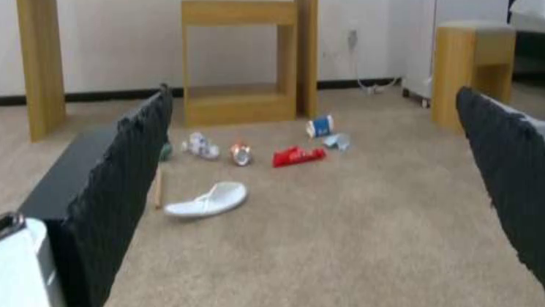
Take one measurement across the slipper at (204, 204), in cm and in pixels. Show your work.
Physical size ≈ 22.4 cm
Edges: (176, 216), (245, 187)
Size in pixels = √((245 - 176)² + (216 - 187)²) = 75 px
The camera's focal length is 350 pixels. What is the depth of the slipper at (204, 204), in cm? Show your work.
Distance from the camera = focal length · physical size / size in pixels = 350 · 22.4 / 75 = 104.5 cm
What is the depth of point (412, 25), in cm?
224.3
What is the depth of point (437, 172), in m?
1.337
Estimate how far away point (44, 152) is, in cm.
144.7
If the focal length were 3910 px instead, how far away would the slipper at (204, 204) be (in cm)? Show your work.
Distance from the camera = focal length · physical size / size in pixels = 3910 · 22.4 / 75 = 1167.8 cm
